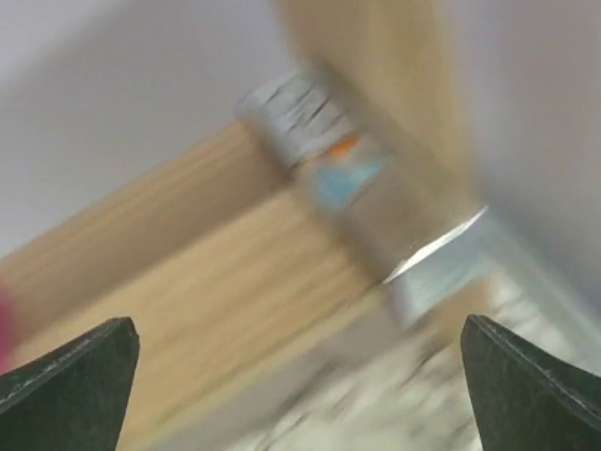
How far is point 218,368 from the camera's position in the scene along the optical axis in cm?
29.2

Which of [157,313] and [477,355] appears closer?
[477,355]

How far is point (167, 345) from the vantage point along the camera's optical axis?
1.030 feet

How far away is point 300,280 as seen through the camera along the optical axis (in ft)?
1.018

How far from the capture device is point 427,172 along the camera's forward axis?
0.894 ft

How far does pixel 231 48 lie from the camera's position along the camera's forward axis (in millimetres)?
546

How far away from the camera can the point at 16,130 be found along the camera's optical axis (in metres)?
0.524

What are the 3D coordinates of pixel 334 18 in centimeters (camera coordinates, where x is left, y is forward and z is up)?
(-1.6, 28.2, 10.0)

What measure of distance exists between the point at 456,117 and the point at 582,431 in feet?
0.608

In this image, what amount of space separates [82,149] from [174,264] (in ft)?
0.853

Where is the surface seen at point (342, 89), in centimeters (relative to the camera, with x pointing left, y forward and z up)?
(-2.5, 34.0, 7.9)

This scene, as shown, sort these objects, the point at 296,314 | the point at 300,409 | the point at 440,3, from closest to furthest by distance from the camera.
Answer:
1. the point at 440,3
2. the point at 296,314
3. the point at 300,409

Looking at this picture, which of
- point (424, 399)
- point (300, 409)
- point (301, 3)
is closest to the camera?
point (301, 3)

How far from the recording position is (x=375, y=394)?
1.585ft

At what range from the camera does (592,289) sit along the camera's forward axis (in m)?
0.495

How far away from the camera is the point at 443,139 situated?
250mm

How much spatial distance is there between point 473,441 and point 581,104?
261 millimetres

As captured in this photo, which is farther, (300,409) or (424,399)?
(300,409)

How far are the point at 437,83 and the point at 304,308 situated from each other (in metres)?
0.131

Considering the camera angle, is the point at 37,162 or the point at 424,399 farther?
the point at 37,162

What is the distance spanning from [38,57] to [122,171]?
133 millimetres

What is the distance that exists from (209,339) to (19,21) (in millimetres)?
330

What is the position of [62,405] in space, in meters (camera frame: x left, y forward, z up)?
(0.045, 0.107, -0.034)
